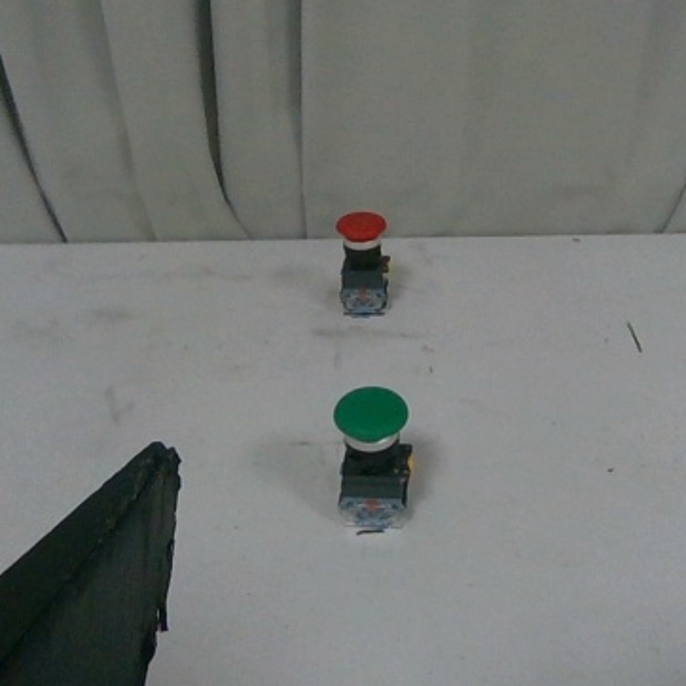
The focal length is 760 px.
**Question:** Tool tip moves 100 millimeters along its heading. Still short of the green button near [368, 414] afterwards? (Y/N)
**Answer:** Y

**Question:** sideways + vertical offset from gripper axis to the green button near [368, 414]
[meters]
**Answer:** Left 0.021 meters; down 0.183 meters

